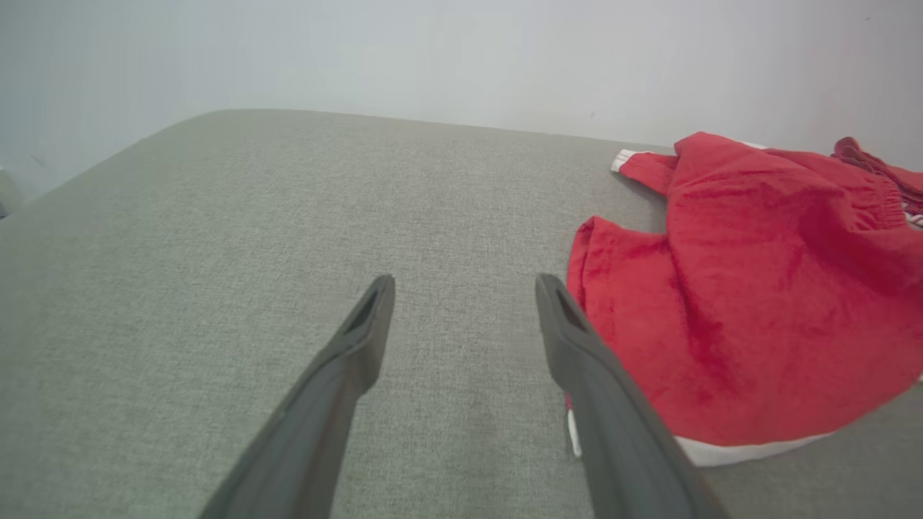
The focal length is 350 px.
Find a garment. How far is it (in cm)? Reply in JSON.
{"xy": [754, 307], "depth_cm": 20.0}
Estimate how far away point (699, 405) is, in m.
0.167
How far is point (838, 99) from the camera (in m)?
0.565
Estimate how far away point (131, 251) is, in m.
0.219
